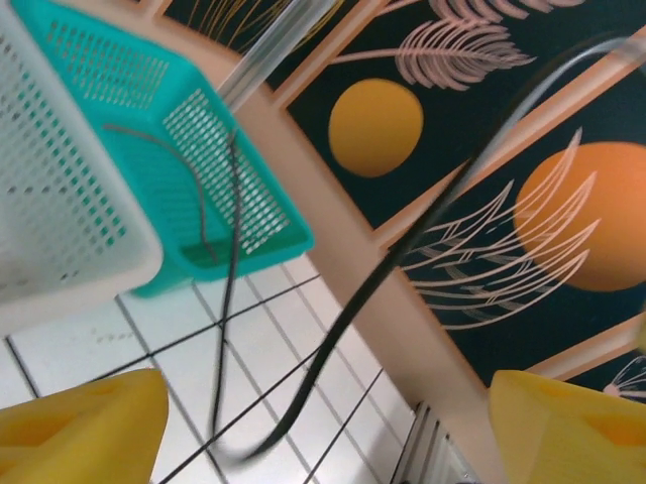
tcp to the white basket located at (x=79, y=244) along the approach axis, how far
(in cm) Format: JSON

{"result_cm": 23.0}

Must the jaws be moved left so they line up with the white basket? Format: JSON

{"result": true}

